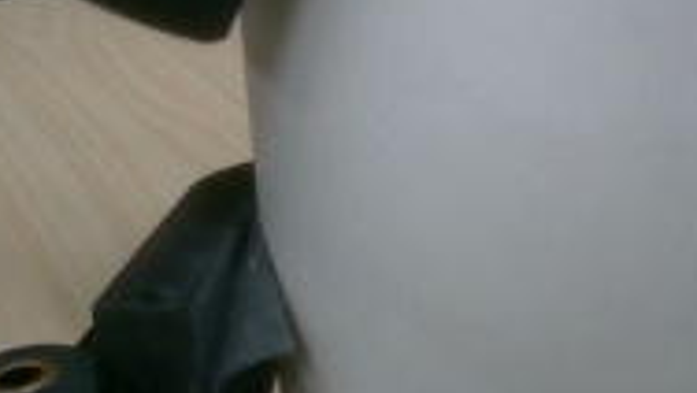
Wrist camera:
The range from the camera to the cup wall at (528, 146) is 6.4 centimetres.
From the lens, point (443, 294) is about 6.8 centimetres away.
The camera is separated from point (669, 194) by 6.5 centimetres.
